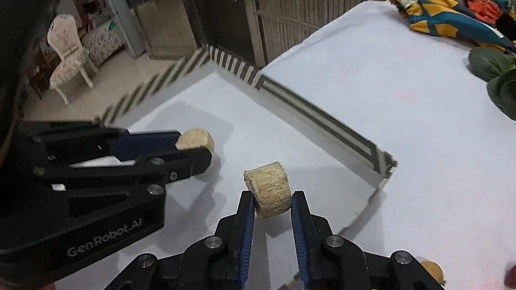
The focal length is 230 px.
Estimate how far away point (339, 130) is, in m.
0.146
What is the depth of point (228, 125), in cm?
20.0
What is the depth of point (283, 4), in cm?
81.2
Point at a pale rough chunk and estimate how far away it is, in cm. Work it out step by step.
Pixel: (267, 181)
Opposite edges: (261, 166), (277, 214)
Size in the image = sqrt((277 - 261)^2 + (214 - 166)^2) = 51 px
True size: about 2.8 cm
Distance from the camera = focal length * true size / size in the image = 230 * 2.8 / 51 = 12.6 cm
